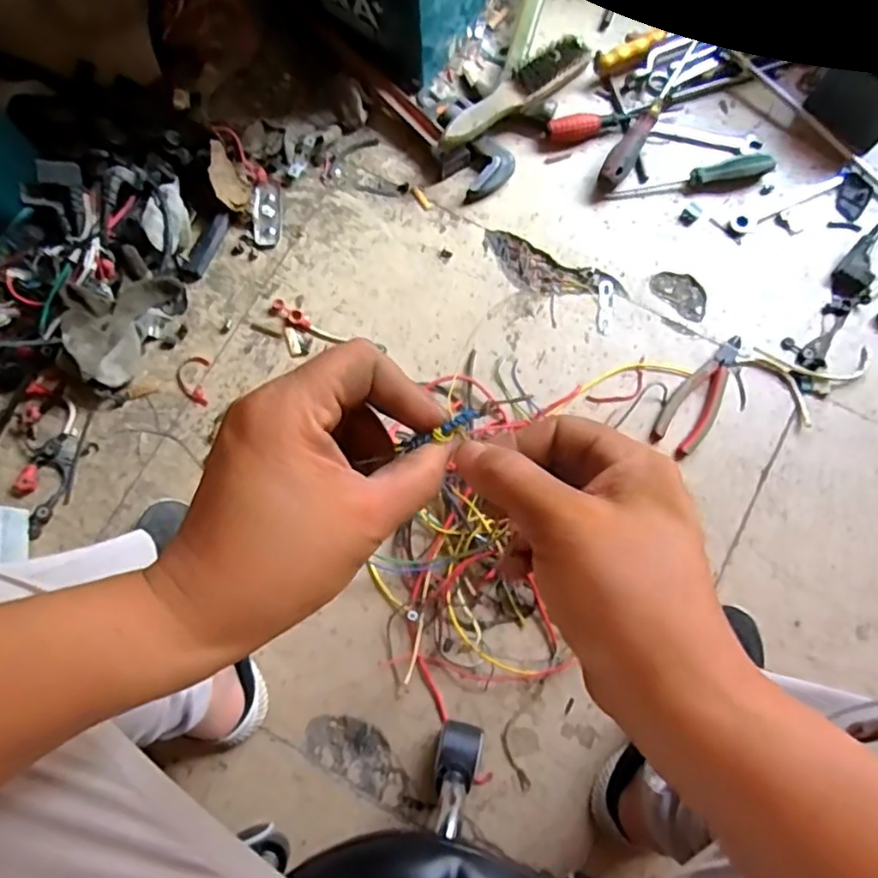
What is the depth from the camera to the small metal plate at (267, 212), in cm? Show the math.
Edge pixels: (267, 182), (267, 249)
Real span across the line of sight ≈ 8.1 cm
Apparent span = 249 - 182 = 67 px
Focal length ≈ 640 px
Distance from the camera = focal length · real span / apparent span = 640 · 8.1 / 67 = 77.4 cm
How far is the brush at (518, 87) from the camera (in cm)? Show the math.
Edge pixels: (443, 149), (581, 41)
Real span across the line of sight ≈ 20.5 cm
Apparent span = √((581 - 443)² + (149 - 41)²) = 175 px
Distance from the camera = focal length · real span / apparent span = 640 · 20.5 / 175 = 75.0 cm
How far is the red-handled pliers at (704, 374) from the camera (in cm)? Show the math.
Edge pixels: (740, 348), (674, 452)
Real span across the line of sight ≈ 13.5 cm
Apparent span = √((740 - 674)² + (452 - 348)²) = 123 px
Distance from the camera = focal length · real span / apparent span = 640 · 13.5 / 123 = 70.2 cm
